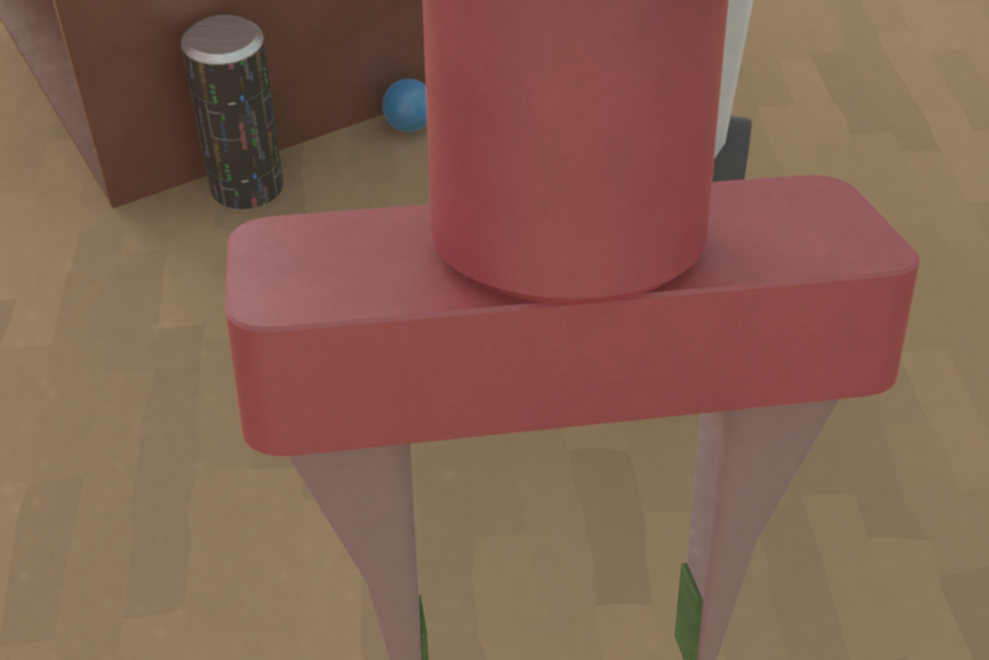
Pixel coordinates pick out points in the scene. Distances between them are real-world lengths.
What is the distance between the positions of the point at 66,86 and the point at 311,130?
20.6 cm

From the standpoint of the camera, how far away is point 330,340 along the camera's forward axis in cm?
23.1

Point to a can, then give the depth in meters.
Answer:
(234, 111), 0.830 meters

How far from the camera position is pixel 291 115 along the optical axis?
0.930m

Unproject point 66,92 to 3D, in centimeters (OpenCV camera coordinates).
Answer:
(-33.6, -18.7, 98.1)

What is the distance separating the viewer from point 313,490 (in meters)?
0.265

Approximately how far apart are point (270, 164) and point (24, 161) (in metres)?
0.201

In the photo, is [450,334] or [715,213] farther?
[715,213]

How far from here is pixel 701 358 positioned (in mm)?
247

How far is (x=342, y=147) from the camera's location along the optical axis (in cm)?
94.9

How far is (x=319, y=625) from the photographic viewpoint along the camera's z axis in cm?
67.4

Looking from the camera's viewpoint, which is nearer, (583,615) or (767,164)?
(583,615)

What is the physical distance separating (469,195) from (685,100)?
0.139 ft

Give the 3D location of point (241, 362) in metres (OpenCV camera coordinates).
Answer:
(-0.047, 0.006, 0.234)

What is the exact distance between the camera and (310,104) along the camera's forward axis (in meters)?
0.933

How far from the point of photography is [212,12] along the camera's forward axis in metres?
0.837

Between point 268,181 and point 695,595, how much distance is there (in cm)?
63.8

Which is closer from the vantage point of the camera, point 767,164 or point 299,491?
point 299,491
